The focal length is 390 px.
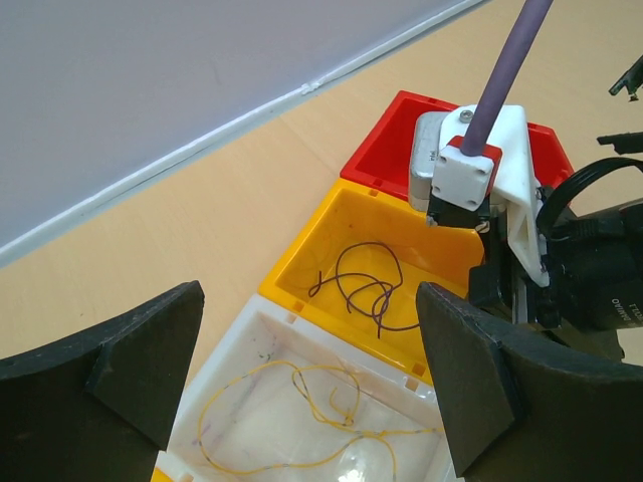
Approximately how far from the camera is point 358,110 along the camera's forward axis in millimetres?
484

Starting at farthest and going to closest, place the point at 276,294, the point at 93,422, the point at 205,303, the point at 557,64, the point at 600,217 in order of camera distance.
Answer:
the point at 557,64
the point at 205,303
the point at 276,294
the point at 600,217
the point at 93,422

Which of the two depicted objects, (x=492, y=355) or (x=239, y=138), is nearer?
(x=492, y=355)

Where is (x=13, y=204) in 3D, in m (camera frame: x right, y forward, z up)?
(-0.336, 0.420, 0.046)

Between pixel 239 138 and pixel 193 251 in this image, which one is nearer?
pixel 193 251

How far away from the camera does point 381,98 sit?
490mm

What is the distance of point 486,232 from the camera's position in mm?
197

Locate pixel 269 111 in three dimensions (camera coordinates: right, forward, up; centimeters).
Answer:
(-7.2, 51.4, 17.7)

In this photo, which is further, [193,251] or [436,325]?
[193,251]

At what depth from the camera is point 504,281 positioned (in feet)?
0.59

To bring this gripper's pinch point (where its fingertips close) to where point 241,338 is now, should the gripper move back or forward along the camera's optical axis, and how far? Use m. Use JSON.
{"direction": "forward", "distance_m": 0.134}

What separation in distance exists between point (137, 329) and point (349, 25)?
51.8 cm

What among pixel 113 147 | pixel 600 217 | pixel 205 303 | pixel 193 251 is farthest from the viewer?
pixel 113 147

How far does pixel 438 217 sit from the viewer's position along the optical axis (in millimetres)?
163

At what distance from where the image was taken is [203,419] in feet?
0.90

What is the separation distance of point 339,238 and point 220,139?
9.09 inches

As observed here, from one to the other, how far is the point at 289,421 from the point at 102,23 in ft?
1.26

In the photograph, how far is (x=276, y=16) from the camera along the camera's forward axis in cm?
44.4

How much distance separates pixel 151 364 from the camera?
0.11 meters

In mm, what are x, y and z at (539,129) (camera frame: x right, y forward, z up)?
(186, 337, 102)

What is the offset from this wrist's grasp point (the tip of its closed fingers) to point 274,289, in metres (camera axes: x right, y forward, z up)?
(-0.030, 0.134, -0.015)

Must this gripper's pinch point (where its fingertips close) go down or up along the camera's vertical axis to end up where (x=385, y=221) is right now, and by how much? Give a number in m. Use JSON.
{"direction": "up", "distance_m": 0.038}

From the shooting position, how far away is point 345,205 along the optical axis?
1.128 feet

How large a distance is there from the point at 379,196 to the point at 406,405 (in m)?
0.16

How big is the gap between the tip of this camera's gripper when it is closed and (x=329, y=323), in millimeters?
121

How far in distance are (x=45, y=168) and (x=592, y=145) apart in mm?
579
